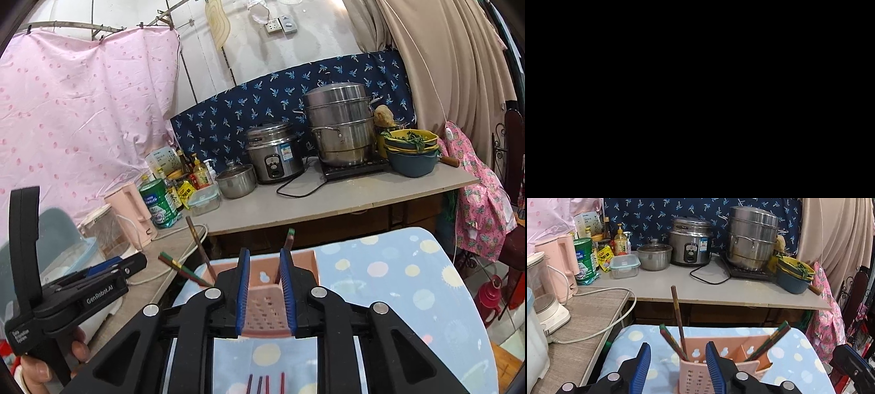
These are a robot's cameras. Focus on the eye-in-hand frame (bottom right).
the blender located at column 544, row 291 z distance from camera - 449 mm
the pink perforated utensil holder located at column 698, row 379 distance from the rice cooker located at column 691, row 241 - 688 mm
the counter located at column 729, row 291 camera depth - 673 mm
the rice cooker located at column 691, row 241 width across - 225 mm
